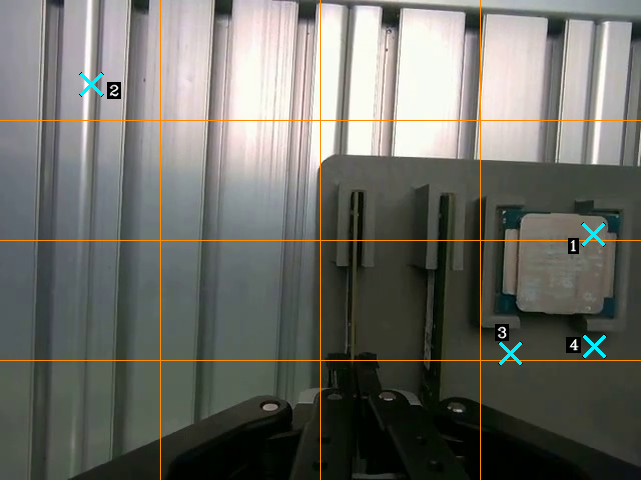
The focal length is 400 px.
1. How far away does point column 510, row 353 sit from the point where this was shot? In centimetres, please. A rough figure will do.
18 centimetres
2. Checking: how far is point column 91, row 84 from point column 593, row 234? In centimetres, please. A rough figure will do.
24 centimetres
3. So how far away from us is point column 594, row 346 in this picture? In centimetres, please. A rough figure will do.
18 centimetres
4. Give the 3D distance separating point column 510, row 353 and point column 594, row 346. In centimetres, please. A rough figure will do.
4 centimetres
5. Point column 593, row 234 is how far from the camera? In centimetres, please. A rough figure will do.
17 centimetres
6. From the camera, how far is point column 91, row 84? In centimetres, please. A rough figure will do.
19 centimetres
